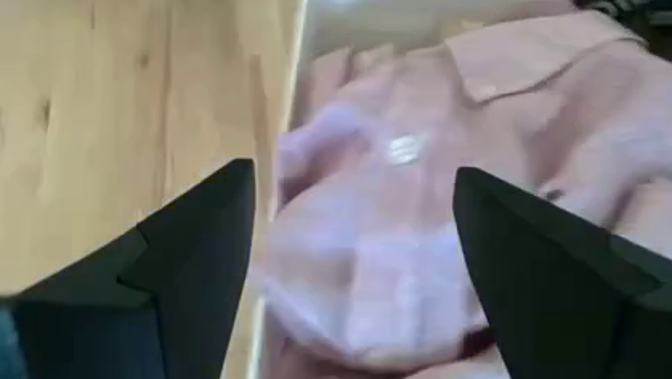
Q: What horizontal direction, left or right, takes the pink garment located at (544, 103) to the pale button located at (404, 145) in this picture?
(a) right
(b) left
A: b
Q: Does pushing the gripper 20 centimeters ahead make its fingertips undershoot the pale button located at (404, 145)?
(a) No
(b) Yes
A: a
